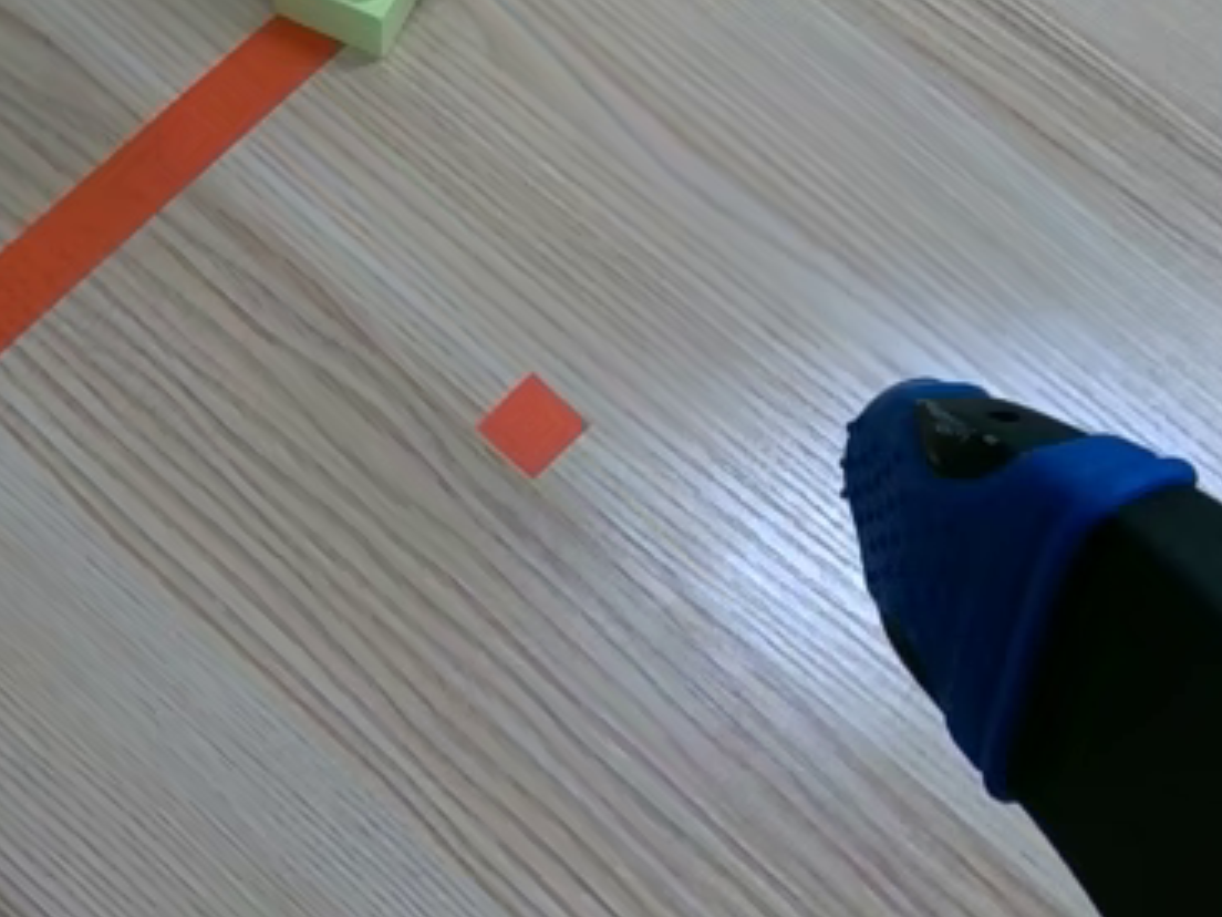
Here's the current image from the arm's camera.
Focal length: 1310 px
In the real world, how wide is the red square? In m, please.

0.020

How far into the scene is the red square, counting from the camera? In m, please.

0.316

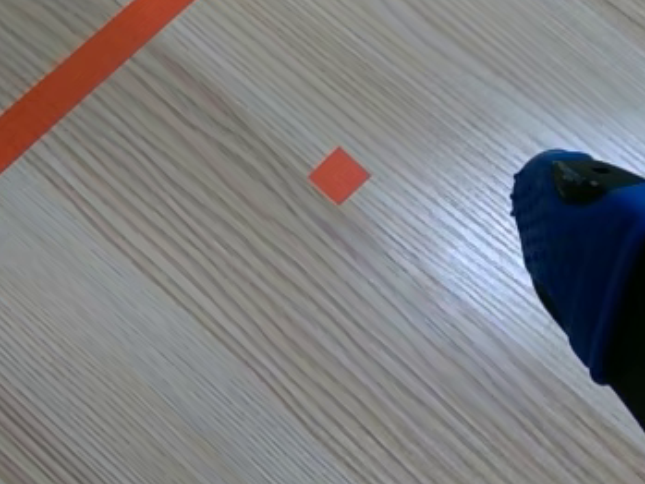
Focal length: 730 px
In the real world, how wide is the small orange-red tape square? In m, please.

0.020

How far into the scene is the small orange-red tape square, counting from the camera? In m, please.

0.315

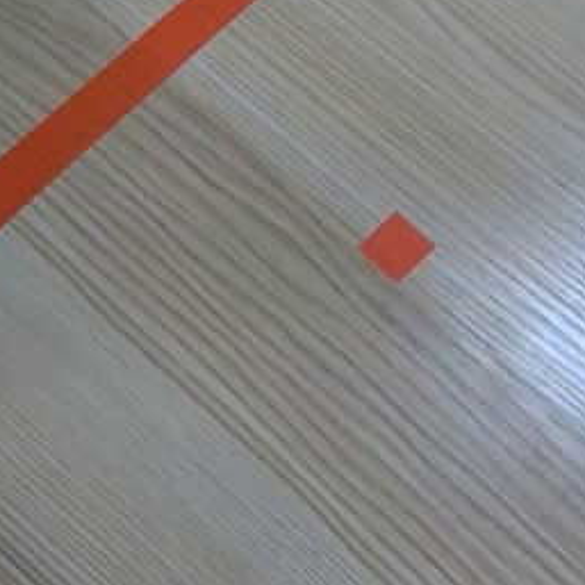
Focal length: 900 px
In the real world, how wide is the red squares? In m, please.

0.020

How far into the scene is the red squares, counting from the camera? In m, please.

0.315

